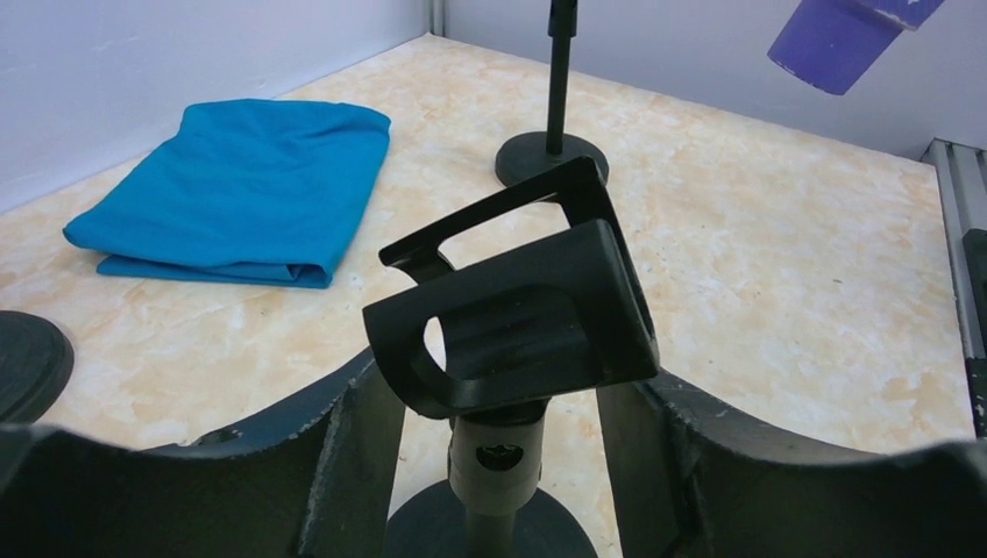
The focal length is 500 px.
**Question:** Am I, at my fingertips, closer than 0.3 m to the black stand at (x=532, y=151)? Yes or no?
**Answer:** no

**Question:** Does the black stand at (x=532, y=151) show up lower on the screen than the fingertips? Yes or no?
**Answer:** no

